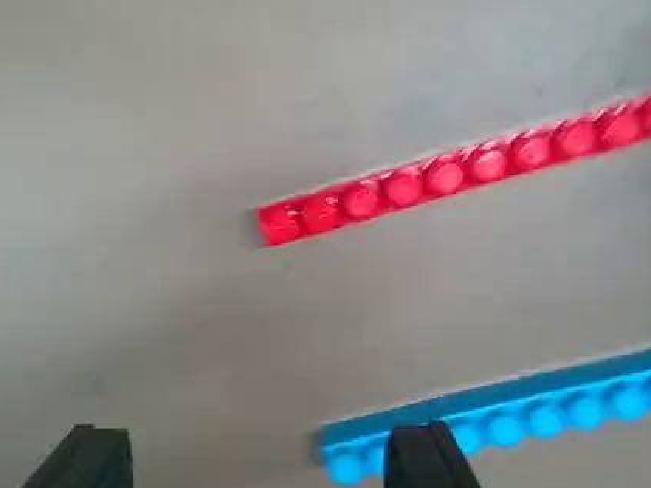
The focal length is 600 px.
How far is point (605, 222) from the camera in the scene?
476 millimetres

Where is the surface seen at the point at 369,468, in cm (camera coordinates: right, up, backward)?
(3.5, -18.2, -48.3)

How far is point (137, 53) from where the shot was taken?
0.457 m

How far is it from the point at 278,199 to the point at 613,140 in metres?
0.244

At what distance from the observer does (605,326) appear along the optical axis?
19.25 inches

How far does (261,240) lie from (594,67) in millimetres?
286

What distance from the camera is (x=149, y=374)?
1.638 ft

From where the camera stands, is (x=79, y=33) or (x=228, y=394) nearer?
(x=79, y=33)

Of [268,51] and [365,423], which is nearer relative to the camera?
[268,51]

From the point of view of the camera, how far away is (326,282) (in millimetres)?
485

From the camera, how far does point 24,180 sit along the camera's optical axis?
0.474 meters

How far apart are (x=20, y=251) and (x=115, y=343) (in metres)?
0.108

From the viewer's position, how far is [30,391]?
503 millimetres

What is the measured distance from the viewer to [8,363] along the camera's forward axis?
499 mm

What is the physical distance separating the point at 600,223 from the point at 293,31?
28.0 cm

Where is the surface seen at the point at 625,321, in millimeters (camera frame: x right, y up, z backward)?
(240, -62, -488)

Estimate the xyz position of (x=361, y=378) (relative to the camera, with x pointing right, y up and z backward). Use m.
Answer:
(0.030, -0.112, -0.498)

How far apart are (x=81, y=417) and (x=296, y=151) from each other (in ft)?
0.963

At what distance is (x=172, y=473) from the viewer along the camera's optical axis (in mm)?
513

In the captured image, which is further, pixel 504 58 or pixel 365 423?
pixel 365 423

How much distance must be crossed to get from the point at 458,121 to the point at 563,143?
3.19 inches
